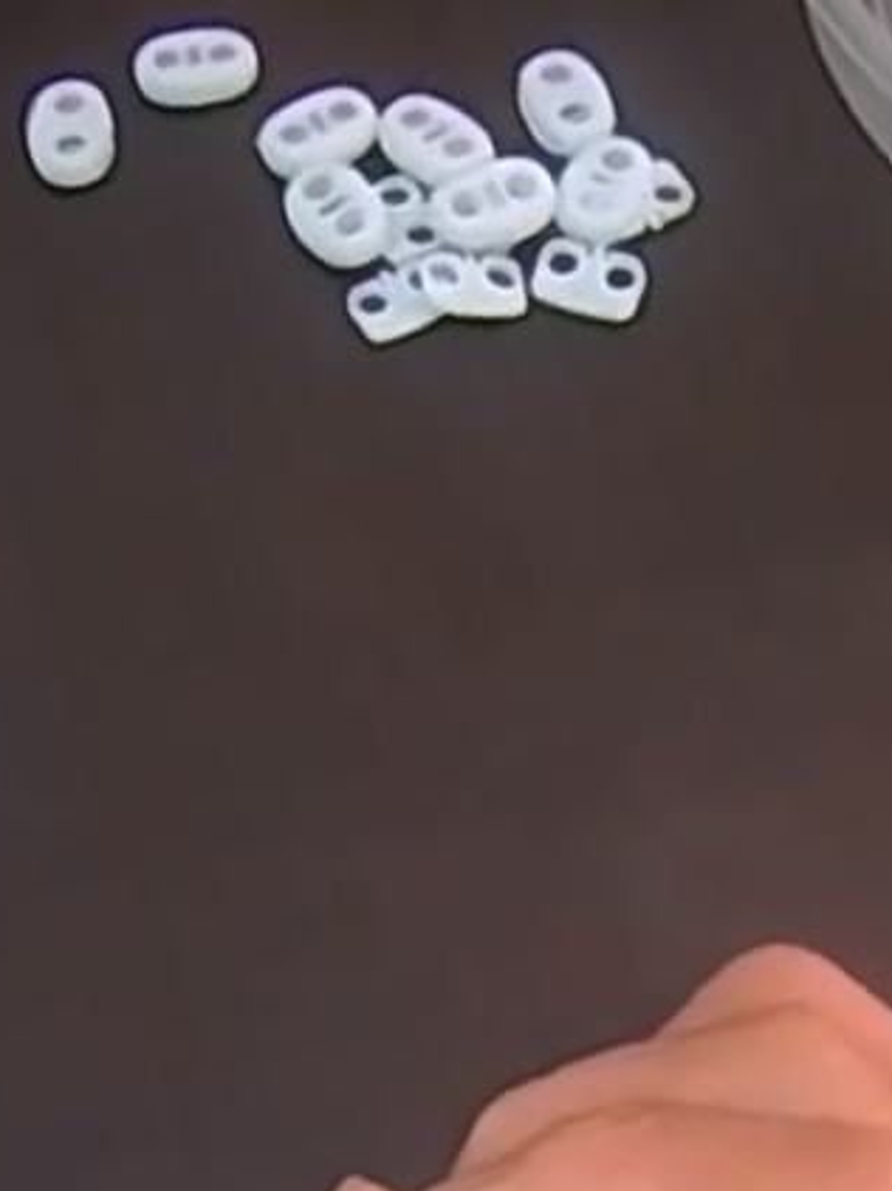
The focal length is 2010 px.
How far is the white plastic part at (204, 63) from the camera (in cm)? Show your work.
Opposite edges: (134, 78), (259, 57)
Physical size ≈ 2.4 cm
Size in pixels = √((259 - 134)² + (78 - 57)²) = 127 px
Distance from the camera = focal length × physical size / size in pixels = 2010 × 2.4 / 127 = 38.0 cm
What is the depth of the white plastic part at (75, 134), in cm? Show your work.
Opposite edges: (69, 77), (69, 191)
Physical size ≈ 2.1 cm
Size in pixels = 191 - 77 = 114 px
Distance from the camera = focal length × physical size / size in pixels = 2010 × 2.1 / 114 = 37.0 cm
